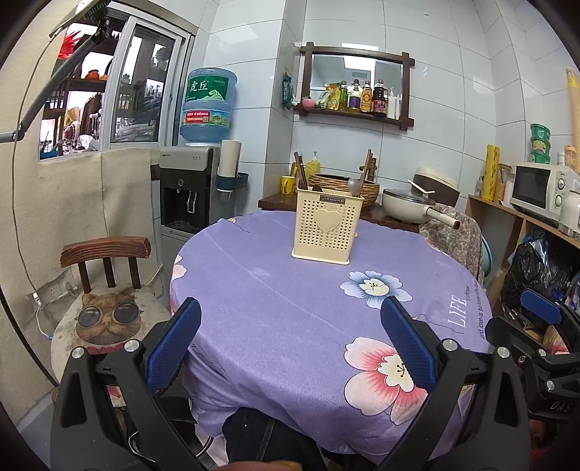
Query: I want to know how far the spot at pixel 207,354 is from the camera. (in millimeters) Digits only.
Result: 238
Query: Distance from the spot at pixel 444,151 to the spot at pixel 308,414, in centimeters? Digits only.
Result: 156.9
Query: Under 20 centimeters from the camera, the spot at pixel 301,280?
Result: Nope
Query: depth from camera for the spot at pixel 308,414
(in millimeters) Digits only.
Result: 181
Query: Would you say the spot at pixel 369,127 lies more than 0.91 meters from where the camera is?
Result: Yep
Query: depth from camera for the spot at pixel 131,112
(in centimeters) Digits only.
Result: 79.1
